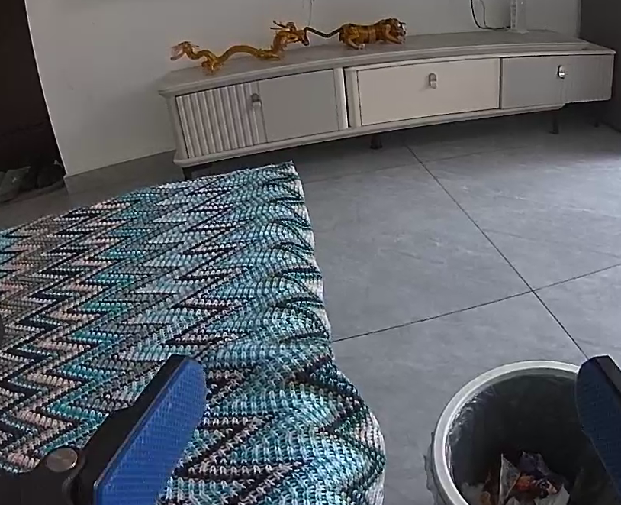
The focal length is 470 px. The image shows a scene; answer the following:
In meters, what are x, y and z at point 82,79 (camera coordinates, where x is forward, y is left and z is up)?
(1.601, 0.926, 0.648)

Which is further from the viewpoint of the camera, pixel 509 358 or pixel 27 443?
pixel 509 358

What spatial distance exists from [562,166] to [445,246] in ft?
2.242

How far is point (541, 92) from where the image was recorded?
5.436 ft

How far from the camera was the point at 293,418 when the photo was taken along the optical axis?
0.272 m

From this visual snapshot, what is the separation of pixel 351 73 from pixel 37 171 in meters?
1.537

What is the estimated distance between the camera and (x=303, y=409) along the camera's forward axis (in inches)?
10.98

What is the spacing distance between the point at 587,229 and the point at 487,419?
95.0 cm

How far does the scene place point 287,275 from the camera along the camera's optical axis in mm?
390

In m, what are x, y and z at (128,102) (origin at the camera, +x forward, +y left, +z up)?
(1.692, 0.739, 0.570)

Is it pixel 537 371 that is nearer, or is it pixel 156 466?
pixel 156 466

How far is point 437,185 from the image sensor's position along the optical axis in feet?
4.942

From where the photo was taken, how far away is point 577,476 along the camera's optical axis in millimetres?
500

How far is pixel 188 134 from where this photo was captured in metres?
1.548

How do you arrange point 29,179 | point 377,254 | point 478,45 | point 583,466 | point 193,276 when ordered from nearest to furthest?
point 193,276, point 583,466, point 377,254, point 478,45, point 29,179

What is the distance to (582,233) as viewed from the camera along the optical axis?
1.207m

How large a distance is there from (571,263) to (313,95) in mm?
1001
